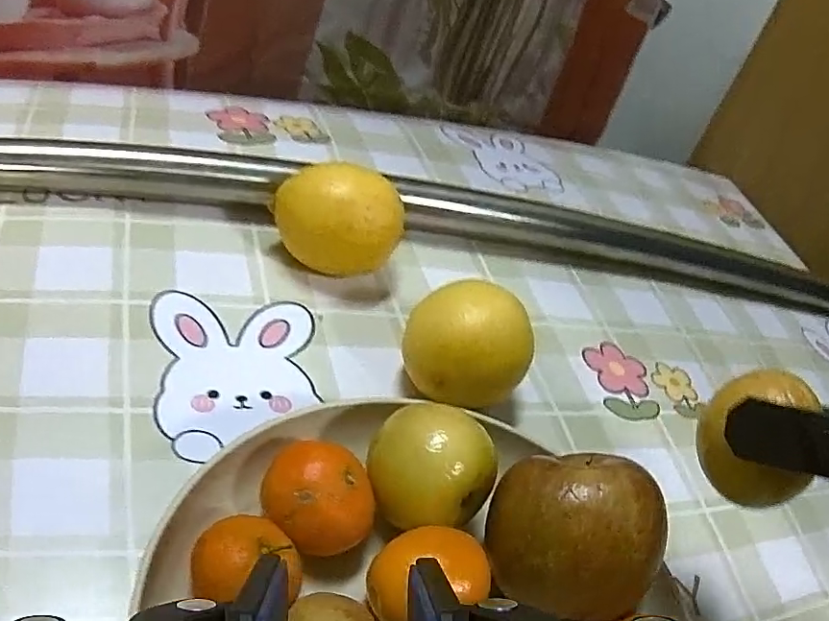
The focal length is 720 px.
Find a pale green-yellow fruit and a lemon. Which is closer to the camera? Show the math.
Pale green-yellow fruit: pixel (431, 466), depth ≈ 23.0 cm
Lemon: pixel (468, 342), depth ≈ 27.7 cm
Compare the depths: 23.0 < 27.7
Closer: pale green-yellow fruit
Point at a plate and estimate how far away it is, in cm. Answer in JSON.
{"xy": [204, 495], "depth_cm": 22.4}
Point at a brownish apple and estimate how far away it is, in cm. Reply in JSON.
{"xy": [575, 538], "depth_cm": 21.2}
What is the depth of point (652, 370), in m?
0.374
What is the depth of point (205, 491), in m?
0.224
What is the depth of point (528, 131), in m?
0.752
